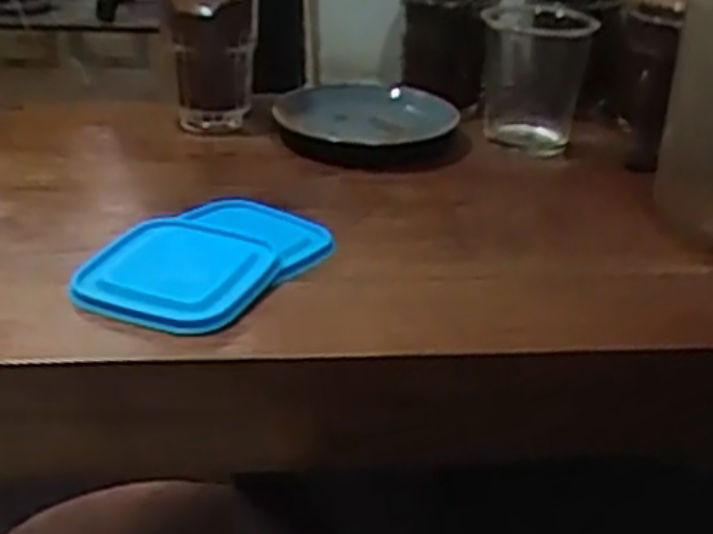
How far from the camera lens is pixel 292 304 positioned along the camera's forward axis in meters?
0.52

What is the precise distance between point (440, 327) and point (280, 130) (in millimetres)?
260

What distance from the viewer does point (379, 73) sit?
0.95 m

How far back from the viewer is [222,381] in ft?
1.58

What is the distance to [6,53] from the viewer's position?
84.5 cm

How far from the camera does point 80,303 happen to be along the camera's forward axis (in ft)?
1.64

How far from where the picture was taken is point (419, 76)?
79.7 centimetres

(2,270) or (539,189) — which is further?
(539,189)

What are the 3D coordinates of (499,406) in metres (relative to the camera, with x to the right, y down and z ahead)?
(0.078, 0.076, 0.514)

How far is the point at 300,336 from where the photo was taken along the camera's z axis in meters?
0.48

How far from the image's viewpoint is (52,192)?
0.62 metres

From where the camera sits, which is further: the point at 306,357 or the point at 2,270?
the point at 2,270

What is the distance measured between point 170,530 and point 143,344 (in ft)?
1.25

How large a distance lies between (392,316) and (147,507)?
0.39 metres

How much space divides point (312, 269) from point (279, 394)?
90 millimetres

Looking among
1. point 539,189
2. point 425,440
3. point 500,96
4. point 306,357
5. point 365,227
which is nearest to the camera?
point 306,357

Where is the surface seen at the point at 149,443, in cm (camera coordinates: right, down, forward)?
(-11.1, 9.5, 51.2)

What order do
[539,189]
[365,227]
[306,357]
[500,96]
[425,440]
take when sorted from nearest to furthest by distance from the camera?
1. [306,357]
2. [425,440]
3. [365,227]
4. [539,189]
5. [500,96]

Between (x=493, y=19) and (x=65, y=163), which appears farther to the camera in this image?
(x=493, y=19)

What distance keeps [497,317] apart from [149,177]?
30.0 cm

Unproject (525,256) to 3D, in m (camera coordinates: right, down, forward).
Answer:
(0.106, -0.007, 0.591)

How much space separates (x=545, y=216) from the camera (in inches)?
25.48

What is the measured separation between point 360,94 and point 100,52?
0.752ft
